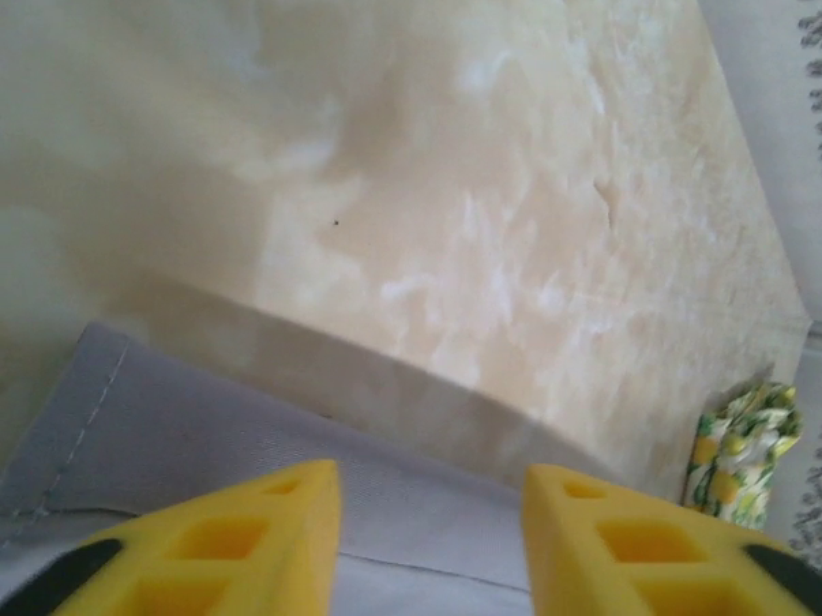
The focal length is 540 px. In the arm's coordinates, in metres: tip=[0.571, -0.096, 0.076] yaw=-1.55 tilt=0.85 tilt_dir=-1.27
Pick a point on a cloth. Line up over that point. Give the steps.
Cloth: pixel (203, 424)
Going straight down, the gripper lands at: (278, 404)
Error right in the picture ≈ -0.018 m
Error up in the picture ≈ 0.001 m
Picture right, in the arm's axes = (cos(yaw), sin(yaw)) = (cos(-1.55), sin(-1.55)) = (0.021, -1.000)
Picture up, in the arm's axes = (-sin(yaw), cos(yaw)) = (1.000, 0.021)
Move = error right × picture right + error up × picture up = -0.018 × (0.021, -1.000) + 0.001 × (1.000, 0.021) = (0.001, 0.018) m
Target = tip + move = (0.571, -0.096) + (0.001, 0.018) = (0.572, -0.078) m
Distance to move = √(0.001² + 0.018²) = 0.018 m
Lined up before moving (within 0.02 m)? 0.018 < 0.02, so yes
